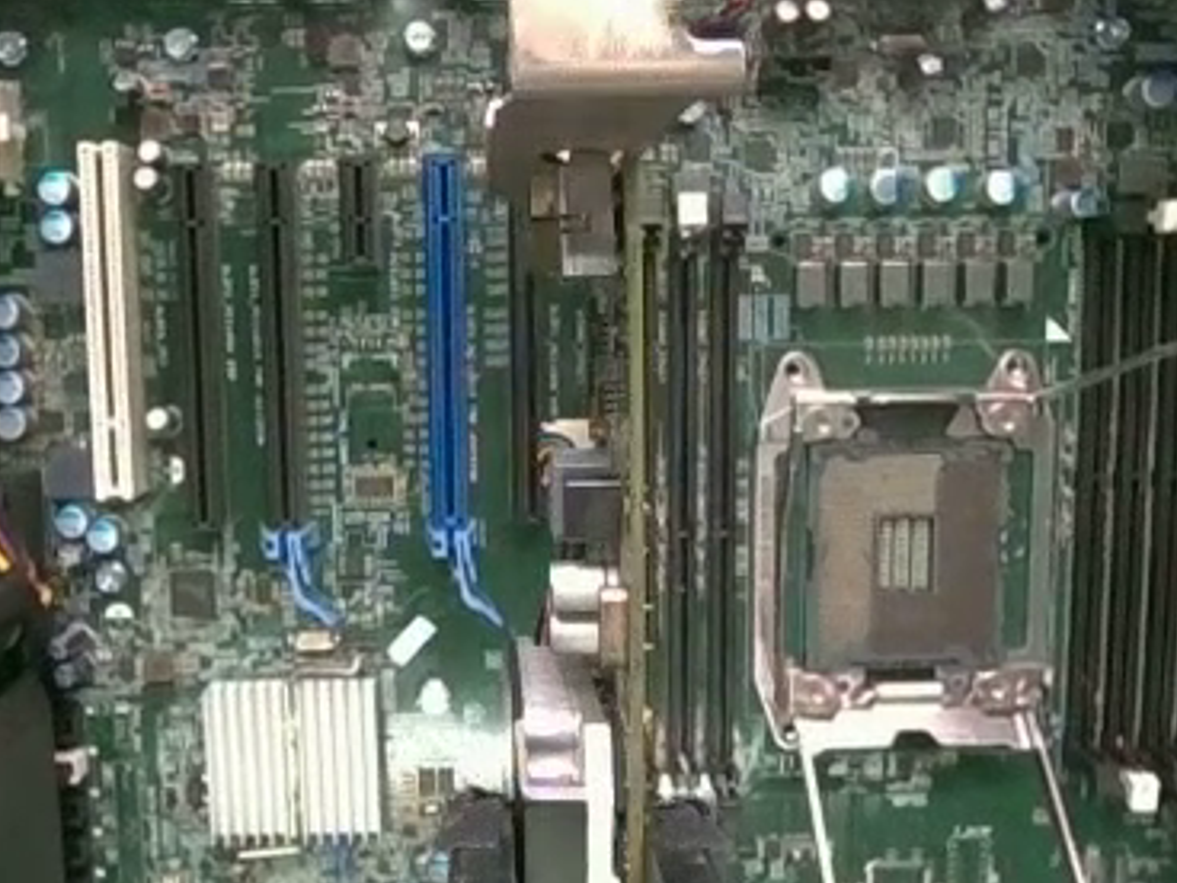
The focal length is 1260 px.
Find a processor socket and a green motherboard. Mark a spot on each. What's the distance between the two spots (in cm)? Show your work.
Processor socket: at (900, 519), depth ≈ 32.3 cm
Green motherboard: at (957, 155), depth ≈ 31.3 cm
Difference across the image ≈ 9.2 cm
Depth difference = 32.3 − 31.3 = 1.0 cm
Total distance = √(difference across the image² + depth difference²) = √(9.2² + 1.0²) = 9.3 cm
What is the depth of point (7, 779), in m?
0.280
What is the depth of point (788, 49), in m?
0.310
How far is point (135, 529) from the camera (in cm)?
32.2
